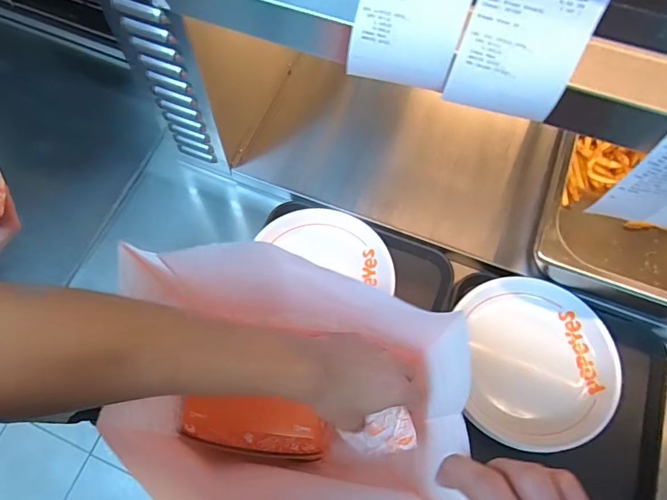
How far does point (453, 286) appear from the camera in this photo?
65.5 centimetres

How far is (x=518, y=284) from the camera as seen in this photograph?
0.641 m

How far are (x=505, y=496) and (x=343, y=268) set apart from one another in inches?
18.72

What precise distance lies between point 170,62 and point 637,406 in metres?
0.751

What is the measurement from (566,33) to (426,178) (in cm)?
38.4

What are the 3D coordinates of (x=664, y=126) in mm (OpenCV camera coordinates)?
(225, -84, 327)

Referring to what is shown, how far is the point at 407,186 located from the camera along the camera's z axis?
2.275 feet

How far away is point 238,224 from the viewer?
0.867 m

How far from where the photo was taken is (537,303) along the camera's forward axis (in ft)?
2.129

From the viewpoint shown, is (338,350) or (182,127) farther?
(182,127)

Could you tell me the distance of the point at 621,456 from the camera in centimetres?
61.4

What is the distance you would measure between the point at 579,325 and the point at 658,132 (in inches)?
14.15

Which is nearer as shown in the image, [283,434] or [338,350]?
[338,350]

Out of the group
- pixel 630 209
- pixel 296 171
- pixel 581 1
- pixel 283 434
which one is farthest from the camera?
pixel 296 171

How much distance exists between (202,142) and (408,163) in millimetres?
321

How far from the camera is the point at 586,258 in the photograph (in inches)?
26.48

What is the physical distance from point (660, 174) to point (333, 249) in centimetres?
41.5

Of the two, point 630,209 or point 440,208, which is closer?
point 630,209

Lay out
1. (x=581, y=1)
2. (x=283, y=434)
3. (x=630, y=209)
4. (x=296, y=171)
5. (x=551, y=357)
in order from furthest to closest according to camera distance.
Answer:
(x=296, y=171) > (x=551, y=357) > (x=283, y=434) > (x=630, y=209) > (x=581, y=1)

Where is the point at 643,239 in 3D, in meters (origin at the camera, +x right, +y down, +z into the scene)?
(0.446, -0.013, 0.675)

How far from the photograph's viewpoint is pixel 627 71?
330 mm

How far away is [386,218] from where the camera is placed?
67.4cm

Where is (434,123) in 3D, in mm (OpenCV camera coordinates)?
(159, -202, 734)
